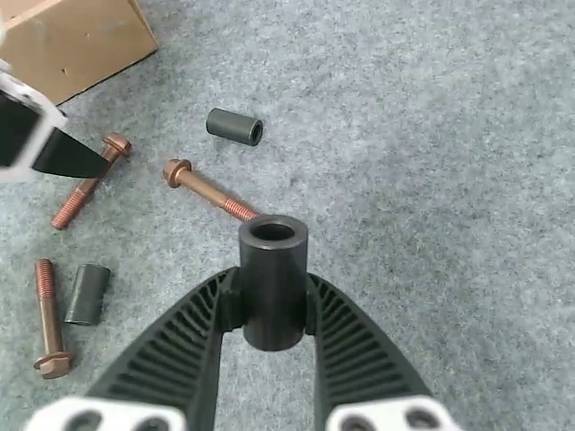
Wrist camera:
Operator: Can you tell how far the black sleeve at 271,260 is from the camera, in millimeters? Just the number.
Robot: 112
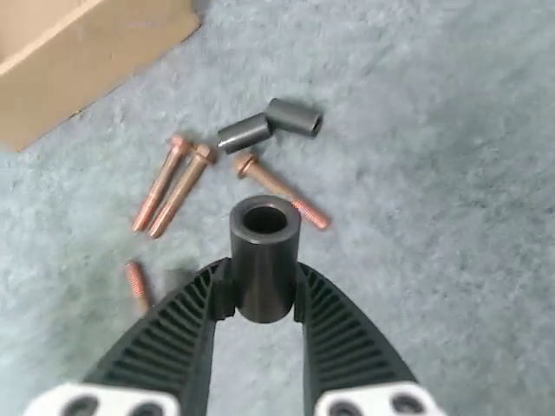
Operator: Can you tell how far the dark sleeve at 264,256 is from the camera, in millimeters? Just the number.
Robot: 106
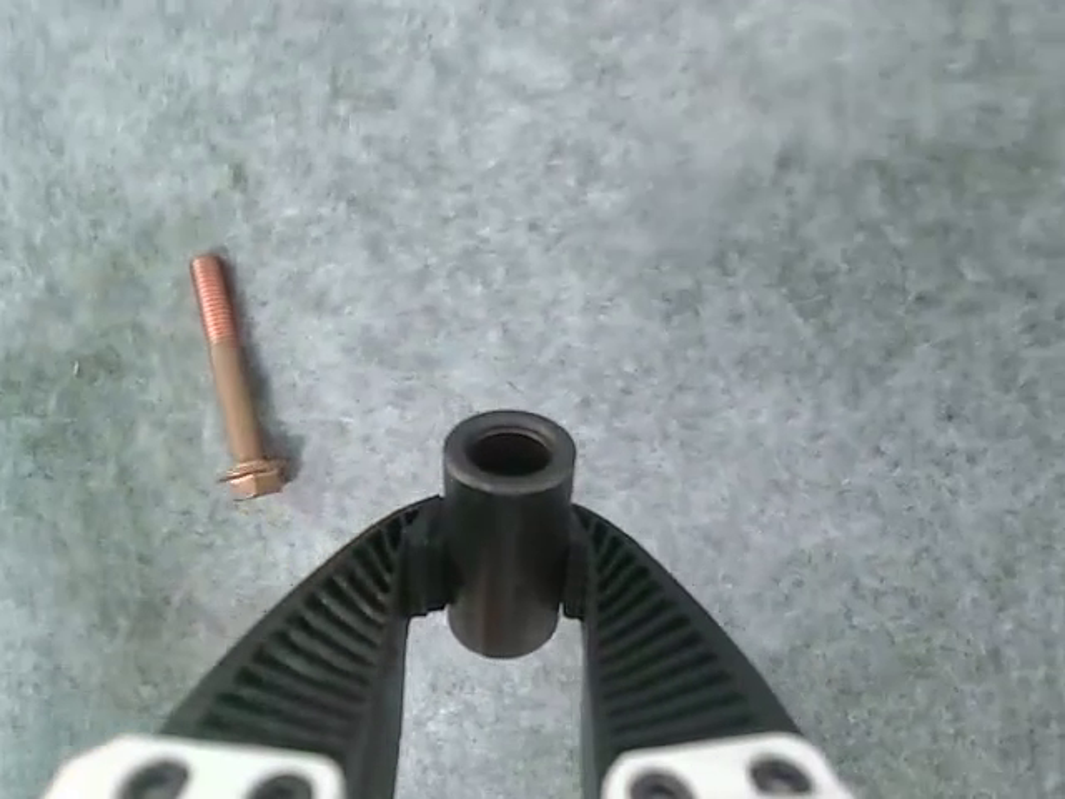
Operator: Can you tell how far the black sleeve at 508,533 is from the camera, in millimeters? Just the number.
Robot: 111
